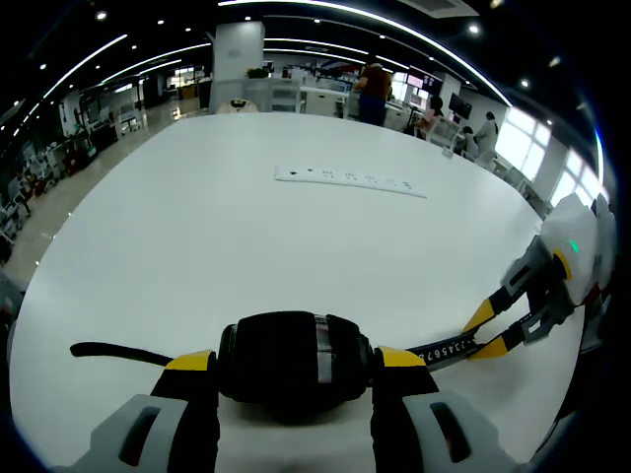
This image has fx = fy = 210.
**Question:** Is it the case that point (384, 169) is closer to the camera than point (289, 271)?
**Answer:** No

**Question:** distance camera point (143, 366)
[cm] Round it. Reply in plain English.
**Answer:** That's 12 centimeters.

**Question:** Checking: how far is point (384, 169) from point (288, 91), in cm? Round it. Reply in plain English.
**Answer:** That's roughly 248 centimeters.

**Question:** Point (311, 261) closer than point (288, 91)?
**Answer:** Yes

